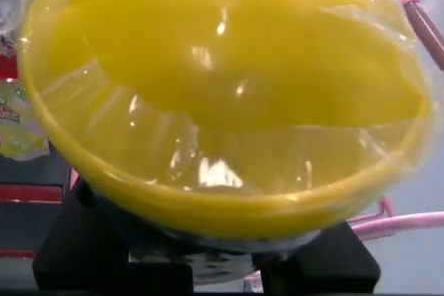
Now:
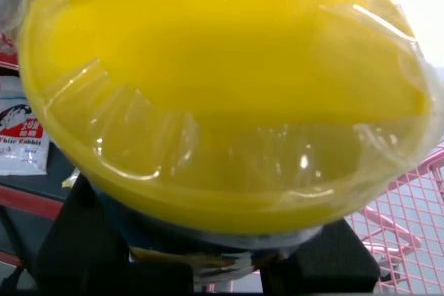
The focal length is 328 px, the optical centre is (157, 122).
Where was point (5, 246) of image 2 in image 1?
out of view
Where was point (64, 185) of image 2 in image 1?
out of view
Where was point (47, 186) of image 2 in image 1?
out of view
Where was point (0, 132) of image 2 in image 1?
out of view
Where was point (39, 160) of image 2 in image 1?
out of view
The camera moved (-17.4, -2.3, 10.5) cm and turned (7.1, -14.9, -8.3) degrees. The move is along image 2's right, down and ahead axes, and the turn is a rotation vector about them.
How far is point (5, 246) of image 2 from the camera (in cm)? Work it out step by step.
Match in image 1: out of view, so can't triangulate
Depth by eye ~ 94.6 cm
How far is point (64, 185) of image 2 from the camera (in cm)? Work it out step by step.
Match in image 1: out of view, so can't triangulate
Depth by eye ~ 62.9 cm
